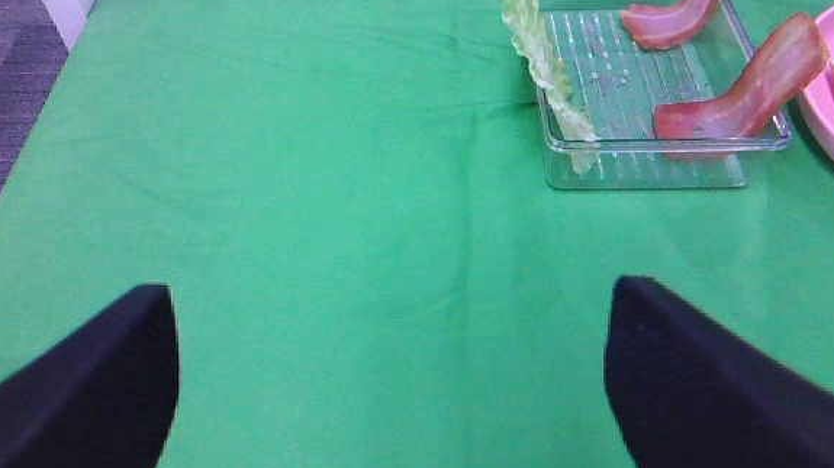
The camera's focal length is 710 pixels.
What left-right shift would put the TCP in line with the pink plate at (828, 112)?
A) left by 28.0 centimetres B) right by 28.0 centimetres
B
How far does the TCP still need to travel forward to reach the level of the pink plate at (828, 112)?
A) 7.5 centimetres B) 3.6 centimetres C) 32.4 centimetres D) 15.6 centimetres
C
